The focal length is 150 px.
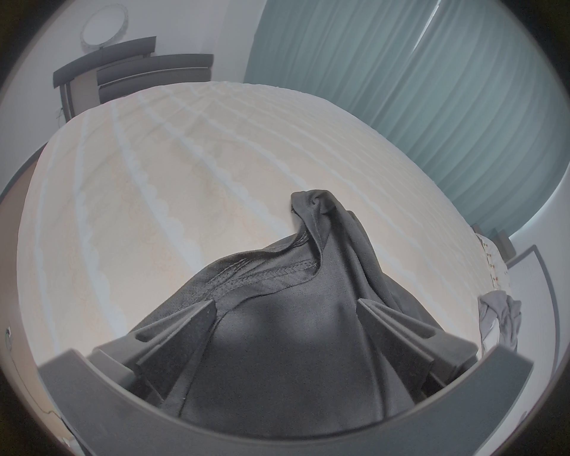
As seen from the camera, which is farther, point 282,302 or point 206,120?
point 206,120

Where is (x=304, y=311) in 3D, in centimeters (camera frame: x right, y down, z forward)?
(1.5, 6.2, 10.4)

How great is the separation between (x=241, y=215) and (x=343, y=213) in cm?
9.6

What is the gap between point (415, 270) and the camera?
0.175 meters

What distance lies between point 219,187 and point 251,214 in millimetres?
46

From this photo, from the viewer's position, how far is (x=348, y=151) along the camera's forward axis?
32.6 centimetres

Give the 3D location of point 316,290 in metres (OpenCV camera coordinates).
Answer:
(0.027, 0.051, 0.119)

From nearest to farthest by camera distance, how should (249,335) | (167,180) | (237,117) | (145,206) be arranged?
1. (249,335)
2. (145,206)
3. (167,180)
4. (237,117)

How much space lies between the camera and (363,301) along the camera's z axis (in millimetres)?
86

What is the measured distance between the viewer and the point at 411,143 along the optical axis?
911 millimetres

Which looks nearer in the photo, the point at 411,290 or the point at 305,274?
the point at 305,274

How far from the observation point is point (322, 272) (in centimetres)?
12.9

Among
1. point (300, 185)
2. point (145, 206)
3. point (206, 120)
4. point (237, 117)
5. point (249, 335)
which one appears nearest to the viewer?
point (249, 335)

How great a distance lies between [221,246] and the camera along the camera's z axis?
0.386 feet

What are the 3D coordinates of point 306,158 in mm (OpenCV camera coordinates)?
(37, -110, 235)

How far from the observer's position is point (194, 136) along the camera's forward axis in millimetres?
186

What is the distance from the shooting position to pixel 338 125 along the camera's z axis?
0.470 m

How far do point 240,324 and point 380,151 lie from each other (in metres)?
0.645

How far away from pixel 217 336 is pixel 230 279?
0.133 feet

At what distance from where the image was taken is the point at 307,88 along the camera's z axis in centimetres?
119.0

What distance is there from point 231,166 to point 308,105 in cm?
59.0

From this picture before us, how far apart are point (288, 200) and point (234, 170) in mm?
72

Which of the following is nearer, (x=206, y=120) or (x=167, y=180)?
(x=167, y=180)
